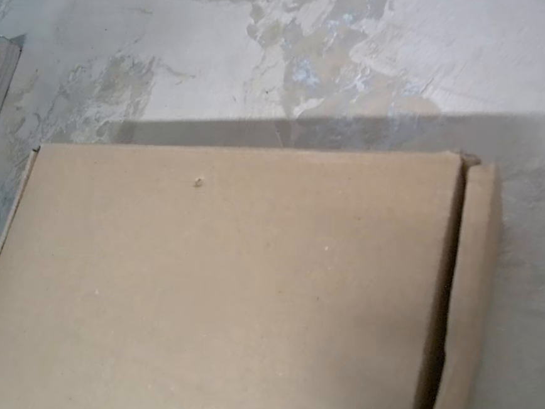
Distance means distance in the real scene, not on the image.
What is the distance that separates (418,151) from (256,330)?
0.359 feet

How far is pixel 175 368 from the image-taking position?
6.91 inches

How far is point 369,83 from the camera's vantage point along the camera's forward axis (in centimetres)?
22.8

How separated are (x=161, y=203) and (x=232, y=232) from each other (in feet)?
0.159

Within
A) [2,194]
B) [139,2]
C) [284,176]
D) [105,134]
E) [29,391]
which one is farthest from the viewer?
[2,194]

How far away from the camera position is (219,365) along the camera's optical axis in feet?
0.535

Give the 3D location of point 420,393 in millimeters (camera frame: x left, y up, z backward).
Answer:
(-45, -54, -120)

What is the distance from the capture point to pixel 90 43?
42.7cm

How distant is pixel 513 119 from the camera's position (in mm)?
177

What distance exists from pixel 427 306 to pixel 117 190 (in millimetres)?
171

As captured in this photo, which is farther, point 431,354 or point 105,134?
point 105,134

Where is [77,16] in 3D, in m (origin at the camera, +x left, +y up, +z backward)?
(0.184, 0.168, -0.460)

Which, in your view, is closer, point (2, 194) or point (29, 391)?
point (29, 391)

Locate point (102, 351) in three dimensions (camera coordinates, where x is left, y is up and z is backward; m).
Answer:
(0.077, -0.064, -0.203)

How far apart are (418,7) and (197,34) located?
0.171 m

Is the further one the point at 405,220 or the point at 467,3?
the point at 467,3

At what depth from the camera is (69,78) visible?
1.406ft

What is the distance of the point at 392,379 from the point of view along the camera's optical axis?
0.124 meters

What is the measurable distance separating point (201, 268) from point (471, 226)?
0.110 metres

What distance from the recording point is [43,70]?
46.7 cm

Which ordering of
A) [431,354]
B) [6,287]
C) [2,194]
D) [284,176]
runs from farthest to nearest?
[2,194]
[6,287]
[284,176]
[431,354]

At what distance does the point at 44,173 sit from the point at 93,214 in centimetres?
6.3

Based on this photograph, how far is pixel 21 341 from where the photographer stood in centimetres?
24.4
